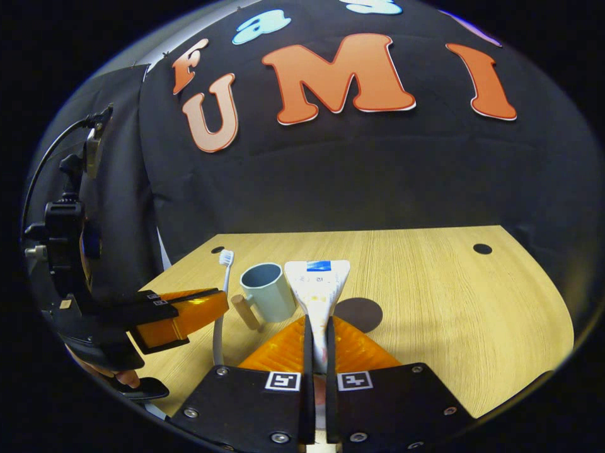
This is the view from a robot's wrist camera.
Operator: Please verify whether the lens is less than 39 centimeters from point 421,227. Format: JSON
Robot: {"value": false}
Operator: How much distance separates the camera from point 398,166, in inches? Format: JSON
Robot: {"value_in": 17.9}
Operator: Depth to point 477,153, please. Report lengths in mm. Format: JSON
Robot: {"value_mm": 329}
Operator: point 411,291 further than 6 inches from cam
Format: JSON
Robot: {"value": true}
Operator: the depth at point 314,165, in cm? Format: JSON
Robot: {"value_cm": 54.8}
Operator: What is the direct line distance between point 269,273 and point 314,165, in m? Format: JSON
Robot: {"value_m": 0.371}
